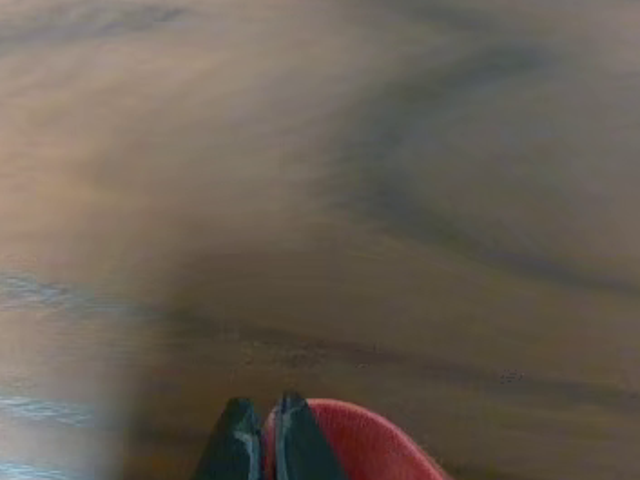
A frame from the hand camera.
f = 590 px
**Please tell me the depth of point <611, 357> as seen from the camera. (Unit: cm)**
Around 12.0 centimetres.

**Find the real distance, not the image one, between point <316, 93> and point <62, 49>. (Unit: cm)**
Around 5.1 centimetres.

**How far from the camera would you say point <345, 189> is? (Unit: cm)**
Around 11.7 centimetres.

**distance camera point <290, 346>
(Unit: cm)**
Around 11.0 centimetres.

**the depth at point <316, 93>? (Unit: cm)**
Around 11.9 centimetres.

